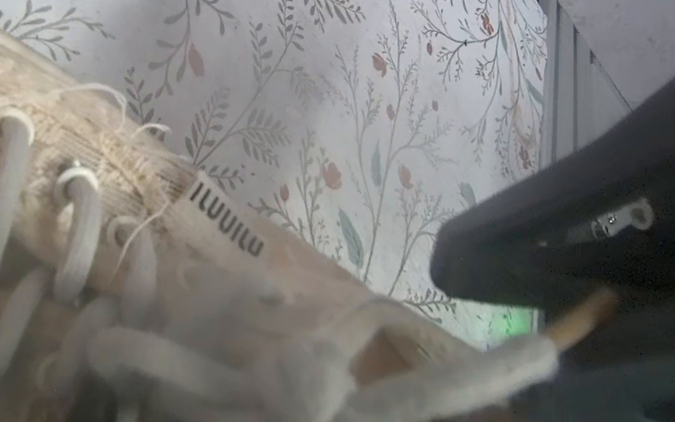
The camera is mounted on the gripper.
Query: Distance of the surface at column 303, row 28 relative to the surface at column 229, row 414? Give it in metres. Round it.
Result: My estimate is 0.18 metres.
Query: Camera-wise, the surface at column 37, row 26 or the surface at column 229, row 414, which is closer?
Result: Pretty sure it's the surface at column 229, row 414.
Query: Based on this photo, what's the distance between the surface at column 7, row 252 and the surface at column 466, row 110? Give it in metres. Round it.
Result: They're about 0.29 metres apart.
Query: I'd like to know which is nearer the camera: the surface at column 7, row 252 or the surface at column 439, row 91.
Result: Should be the surface at column 7, row 252.
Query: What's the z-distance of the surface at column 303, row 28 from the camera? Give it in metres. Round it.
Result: Maybe 0.23 metres.
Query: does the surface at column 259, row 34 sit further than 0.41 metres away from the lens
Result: No.
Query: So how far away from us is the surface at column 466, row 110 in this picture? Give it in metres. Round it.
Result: 0.33 metres, roughly.
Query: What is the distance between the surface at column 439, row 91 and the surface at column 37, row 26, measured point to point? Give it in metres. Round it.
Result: ~0.23 metres
